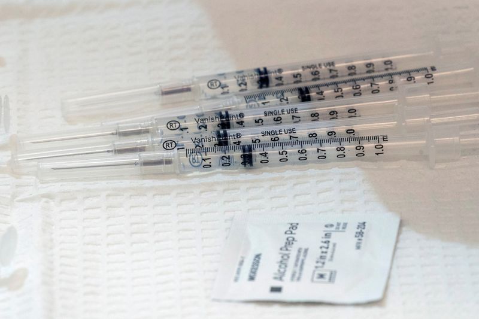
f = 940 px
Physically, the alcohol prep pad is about five centimetres in length.
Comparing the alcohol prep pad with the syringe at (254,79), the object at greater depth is the syringe.
